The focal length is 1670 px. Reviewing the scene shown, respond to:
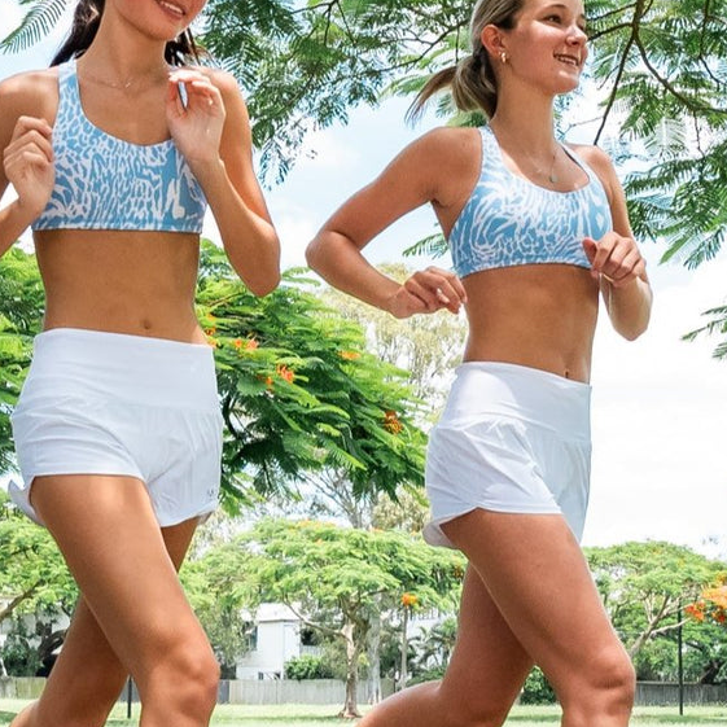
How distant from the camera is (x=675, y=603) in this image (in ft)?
148

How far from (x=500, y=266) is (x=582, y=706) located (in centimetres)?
101

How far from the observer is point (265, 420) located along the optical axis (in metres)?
11.4

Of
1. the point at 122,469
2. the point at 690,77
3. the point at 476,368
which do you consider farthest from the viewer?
the point at 690,77

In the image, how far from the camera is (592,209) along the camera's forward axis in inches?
149

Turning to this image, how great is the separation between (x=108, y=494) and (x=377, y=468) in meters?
9.34

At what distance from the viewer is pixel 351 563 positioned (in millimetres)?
39823

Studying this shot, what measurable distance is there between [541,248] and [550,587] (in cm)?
79

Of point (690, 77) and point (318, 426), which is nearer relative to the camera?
point (690, 77)

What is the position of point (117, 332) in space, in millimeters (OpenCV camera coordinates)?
(-474, -60, 3198)

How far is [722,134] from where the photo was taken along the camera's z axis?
7.69 metres

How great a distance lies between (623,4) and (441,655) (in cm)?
5477

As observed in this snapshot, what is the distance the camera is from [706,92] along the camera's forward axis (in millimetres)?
7523

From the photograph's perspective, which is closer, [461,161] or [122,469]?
[122,469]

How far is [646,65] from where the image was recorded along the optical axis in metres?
7.11

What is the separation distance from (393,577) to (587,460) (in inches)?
1442

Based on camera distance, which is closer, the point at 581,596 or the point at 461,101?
the point at 581,596

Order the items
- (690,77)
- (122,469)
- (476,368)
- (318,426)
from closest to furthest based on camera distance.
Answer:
(122,469), (476,368), (690,77), (318,426)

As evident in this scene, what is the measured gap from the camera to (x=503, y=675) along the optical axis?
12.3ft

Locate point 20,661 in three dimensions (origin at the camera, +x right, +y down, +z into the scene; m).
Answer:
(-14.16, 12.29, 67.84)

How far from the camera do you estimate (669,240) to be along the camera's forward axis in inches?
331

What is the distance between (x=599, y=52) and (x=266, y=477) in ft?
17.5

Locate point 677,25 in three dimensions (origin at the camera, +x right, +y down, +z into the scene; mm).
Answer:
(1295, -1397, 7060)
